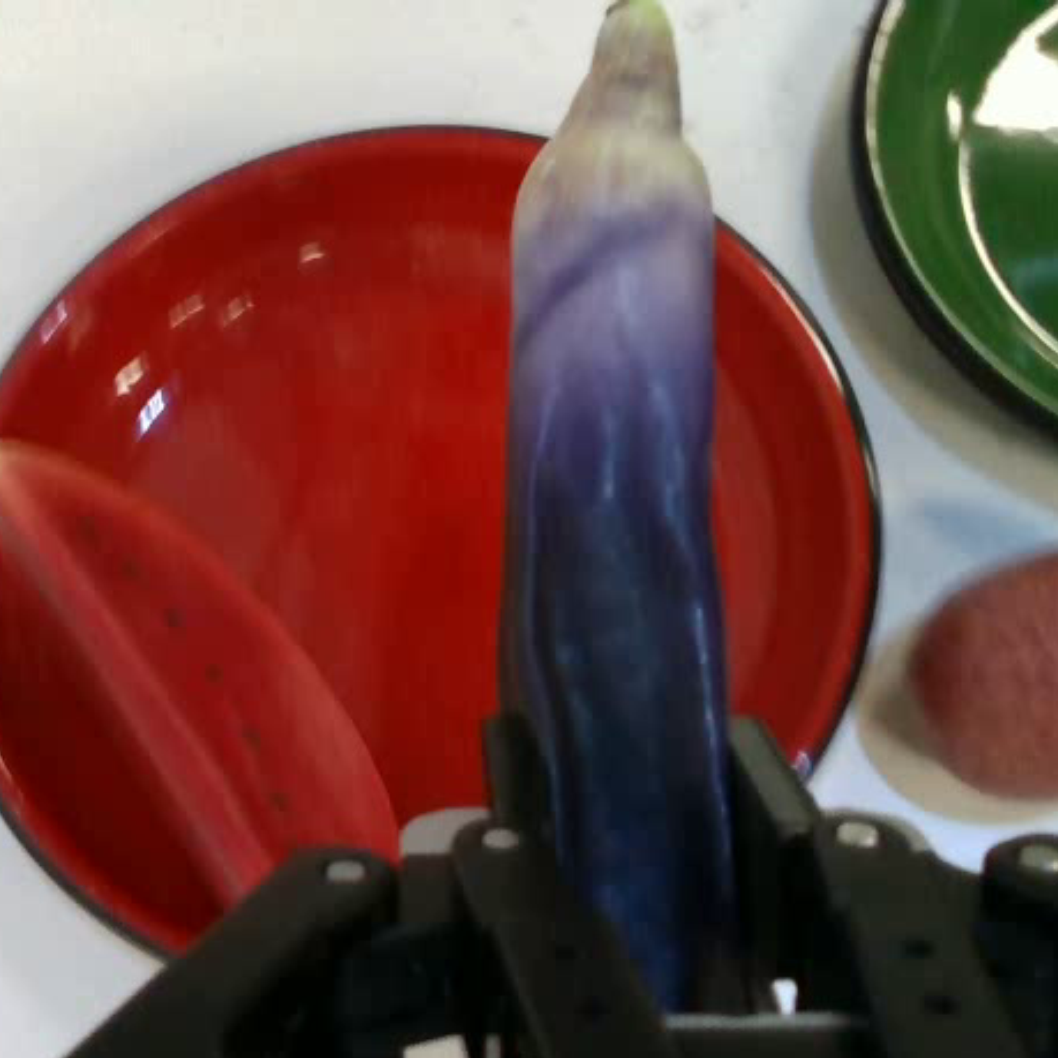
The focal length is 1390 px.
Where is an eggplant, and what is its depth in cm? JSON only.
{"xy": [609, 605], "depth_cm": 16.7}
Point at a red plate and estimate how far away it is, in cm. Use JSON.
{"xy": [275, 358], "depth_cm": 41.9}
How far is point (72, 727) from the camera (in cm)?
38.0
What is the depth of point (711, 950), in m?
0.16
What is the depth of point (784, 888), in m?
0.14
